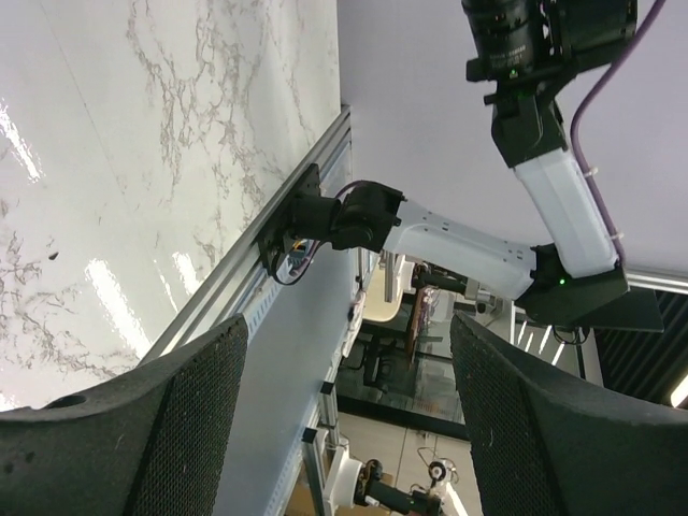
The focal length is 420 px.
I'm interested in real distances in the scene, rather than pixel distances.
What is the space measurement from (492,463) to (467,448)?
443.8 cm

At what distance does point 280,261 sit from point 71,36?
35.8 centimetres

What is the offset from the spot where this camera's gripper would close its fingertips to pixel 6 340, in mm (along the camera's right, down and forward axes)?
(-192, 27, 85)

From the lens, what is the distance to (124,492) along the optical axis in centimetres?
6.9

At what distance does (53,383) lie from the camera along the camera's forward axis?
0.267m

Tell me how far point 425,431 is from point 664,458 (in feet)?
14.684

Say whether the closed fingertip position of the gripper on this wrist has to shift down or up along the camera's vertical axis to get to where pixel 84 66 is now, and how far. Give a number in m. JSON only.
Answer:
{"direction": "up", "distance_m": 0.137}

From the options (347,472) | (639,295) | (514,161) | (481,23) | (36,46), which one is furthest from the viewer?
(347,472)

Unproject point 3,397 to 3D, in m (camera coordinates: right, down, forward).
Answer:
(-0.198, 0.078, 0.237)

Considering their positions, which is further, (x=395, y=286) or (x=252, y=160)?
(x=395, y=286)

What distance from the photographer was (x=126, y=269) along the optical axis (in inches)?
12.38

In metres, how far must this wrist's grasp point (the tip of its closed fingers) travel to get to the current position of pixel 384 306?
1.657

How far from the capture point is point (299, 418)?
2.628 ft

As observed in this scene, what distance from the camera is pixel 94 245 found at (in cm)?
28.1

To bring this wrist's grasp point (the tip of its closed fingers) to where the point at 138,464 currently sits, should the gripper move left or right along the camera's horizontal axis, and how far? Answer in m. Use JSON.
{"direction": "left", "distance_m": 0.035}

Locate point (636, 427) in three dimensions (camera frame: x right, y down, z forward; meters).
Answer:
(0.033, 0.019, 0.048)

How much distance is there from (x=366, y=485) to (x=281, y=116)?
0.923m

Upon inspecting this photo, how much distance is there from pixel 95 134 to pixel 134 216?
0.066 metres

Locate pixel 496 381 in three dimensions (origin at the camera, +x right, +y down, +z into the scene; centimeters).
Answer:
(3.3, 2.8, 9.6)

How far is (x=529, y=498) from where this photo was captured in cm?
7.9

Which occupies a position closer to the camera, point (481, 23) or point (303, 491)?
point (481, 23)

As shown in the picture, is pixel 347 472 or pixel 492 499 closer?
pixel 492 499

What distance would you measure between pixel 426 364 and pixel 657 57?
3.821 m

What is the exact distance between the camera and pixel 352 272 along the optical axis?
41.04 inches

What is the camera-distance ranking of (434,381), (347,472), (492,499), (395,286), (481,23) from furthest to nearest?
(434,381)
(395,286)
(347,472)
(481,23)
(492,499)

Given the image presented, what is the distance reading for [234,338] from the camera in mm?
130

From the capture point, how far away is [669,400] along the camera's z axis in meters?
3.373
